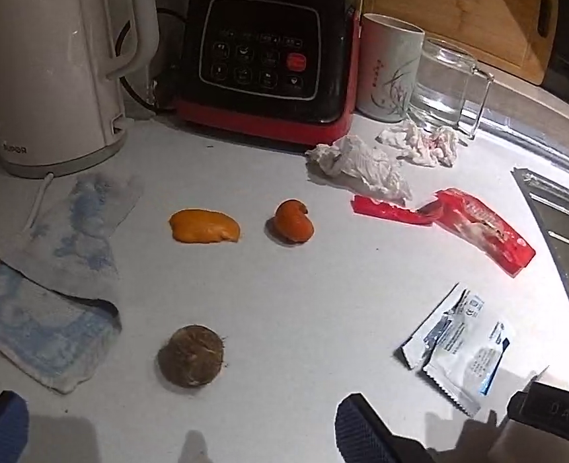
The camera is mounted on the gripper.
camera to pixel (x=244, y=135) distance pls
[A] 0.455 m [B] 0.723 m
A
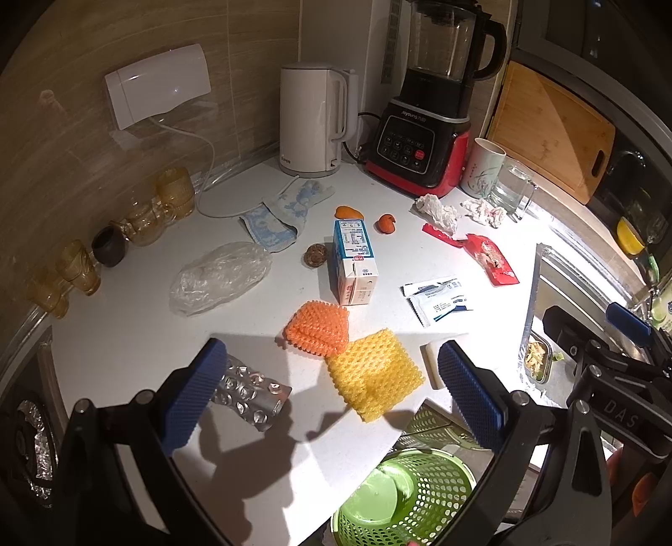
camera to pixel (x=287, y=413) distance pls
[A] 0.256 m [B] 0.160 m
A
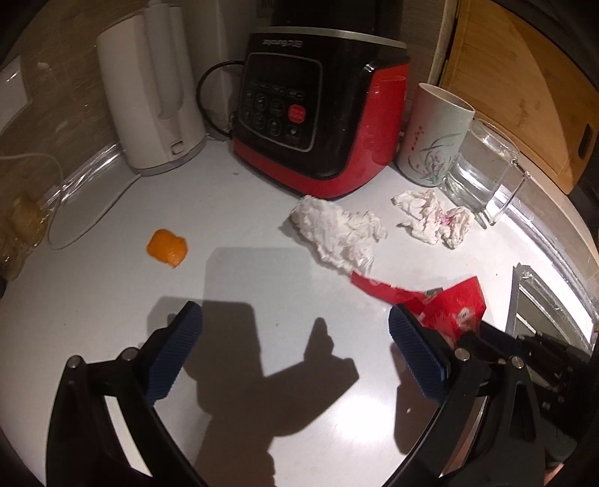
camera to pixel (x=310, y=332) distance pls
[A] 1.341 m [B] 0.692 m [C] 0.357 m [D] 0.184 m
D
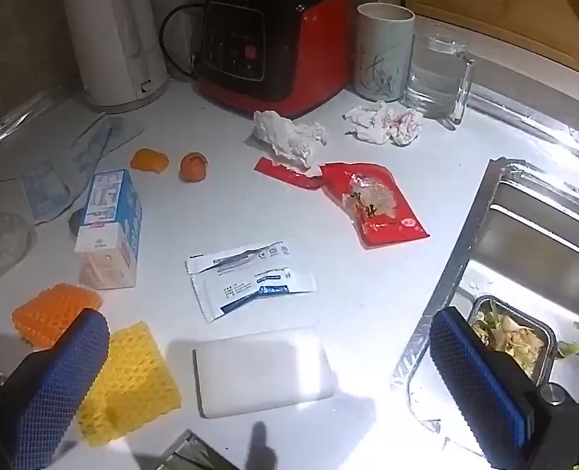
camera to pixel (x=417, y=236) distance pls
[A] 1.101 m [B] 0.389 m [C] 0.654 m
B
